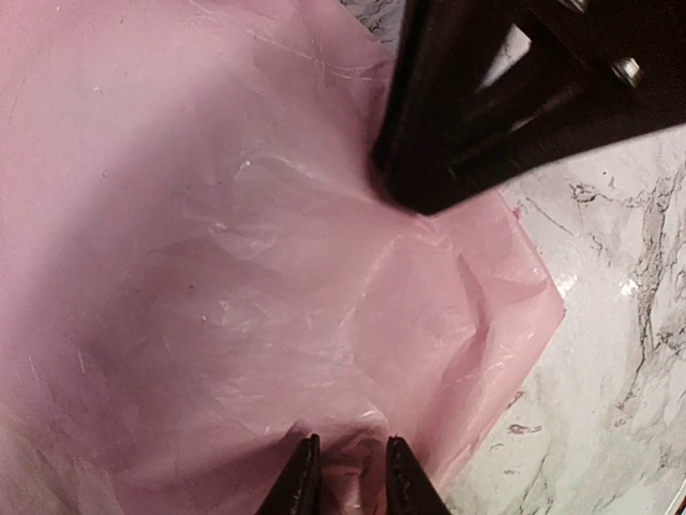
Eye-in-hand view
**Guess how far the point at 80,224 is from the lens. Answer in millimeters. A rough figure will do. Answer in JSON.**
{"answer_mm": 99}

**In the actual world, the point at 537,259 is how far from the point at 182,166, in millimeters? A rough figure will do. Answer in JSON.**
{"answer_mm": 118}

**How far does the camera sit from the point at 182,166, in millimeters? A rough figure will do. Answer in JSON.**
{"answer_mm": 104}

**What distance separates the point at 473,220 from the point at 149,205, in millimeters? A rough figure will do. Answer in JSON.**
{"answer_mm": 101}

